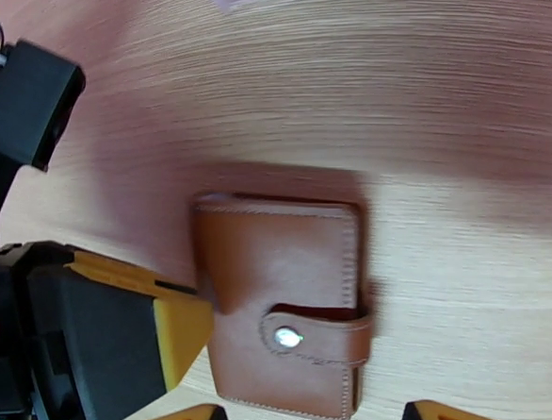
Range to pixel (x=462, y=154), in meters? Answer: 0.123
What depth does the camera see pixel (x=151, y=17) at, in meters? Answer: 0.166
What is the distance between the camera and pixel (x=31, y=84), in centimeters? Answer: 11.7
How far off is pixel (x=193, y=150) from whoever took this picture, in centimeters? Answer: 17.4
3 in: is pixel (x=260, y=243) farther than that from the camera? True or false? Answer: true
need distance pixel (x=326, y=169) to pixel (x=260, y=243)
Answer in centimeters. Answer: 3.8
